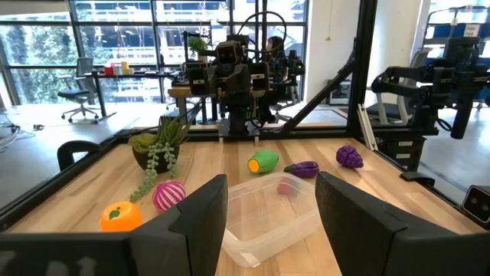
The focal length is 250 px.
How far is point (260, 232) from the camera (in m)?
0.36
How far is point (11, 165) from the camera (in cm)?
277.6
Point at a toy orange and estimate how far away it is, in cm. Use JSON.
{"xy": [121, 218], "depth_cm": 33.6}
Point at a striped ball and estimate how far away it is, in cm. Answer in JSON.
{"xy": [169, 195], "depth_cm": 40.0}
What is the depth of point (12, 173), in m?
2.60
